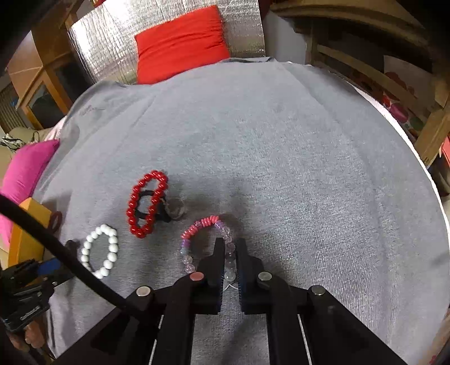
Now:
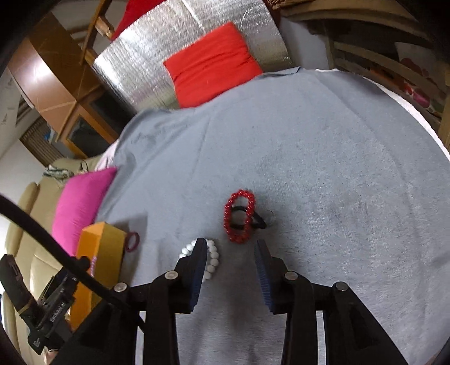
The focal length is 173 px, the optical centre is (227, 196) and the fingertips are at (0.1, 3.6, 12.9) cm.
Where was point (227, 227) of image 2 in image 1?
[130, 215]
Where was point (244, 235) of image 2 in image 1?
[146, 227]
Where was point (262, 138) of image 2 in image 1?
[200, 115]
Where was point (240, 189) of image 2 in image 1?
[154, 169]
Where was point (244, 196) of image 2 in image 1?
[157, 178]
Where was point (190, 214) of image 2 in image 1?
[102, 195]
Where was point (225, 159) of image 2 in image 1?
[152, 135]
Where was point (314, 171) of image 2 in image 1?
[251, 157]
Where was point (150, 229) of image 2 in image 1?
[70, 210]
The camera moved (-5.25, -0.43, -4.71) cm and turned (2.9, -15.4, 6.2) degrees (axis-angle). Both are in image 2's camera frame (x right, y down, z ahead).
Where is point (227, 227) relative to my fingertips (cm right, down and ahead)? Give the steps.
Match in image 1: (130, 215)
Lens distortion: too large to triangulate
Estimated depth ≈ 22.1 cm
Right of the camera = (x - centre x) · depth / focal length = (227 - 227) · 22.1 / 173 = 0.0 cm
Down from the camera = (y - centre y) · depth / focal length = (227 - 196) · 22.1 / 173 = 4.0 cm
Offset = (right, down, depth) - fingertips = (0.0, 4.0, 22.1) - (0.1, 3.6, 12.9) = (-0.1, 0.4, 9.2) cm
If I closed now, would that point be between the fingertips? no
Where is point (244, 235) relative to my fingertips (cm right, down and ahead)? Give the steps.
Match in image 1: (146, 227)
Lens distortion: too large to triangulate
Estimated depth ≈ 20.5 cm
Right of the camera = (x - centre x) · depth / focal length = (244 - 227) · 20.5 / 173 = 2.0 cm
Down from the camera = (y - centre y) · depth / focal length = (235 - 196) · 20.5 / 173 = 4.6 cm
Offset = (right, down, depth) - fingertips = (2.0, 4.6, 20.5) - (0.1, 3.6, 12.9) = (1.9, 1.0, 7.6) cm
If I closed now, would that point be between the fingertips? no
